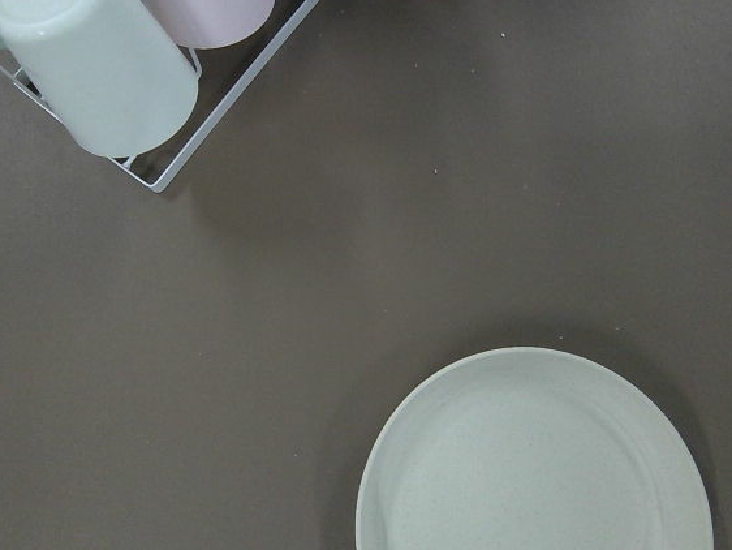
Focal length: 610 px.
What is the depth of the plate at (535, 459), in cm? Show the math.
Real size ≈ 18.4 cm
Opposite edges: (373, 448), (688, 448)
Apparent size = 688 - 373 = 315 px
Depth = focal length · real size / apparent size = 610 · 18.4 / 315 = 35.6 cm
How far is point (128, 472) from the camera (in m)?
0.377
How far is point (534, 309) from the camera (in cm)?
38.8
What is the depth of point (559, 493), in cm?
36.2
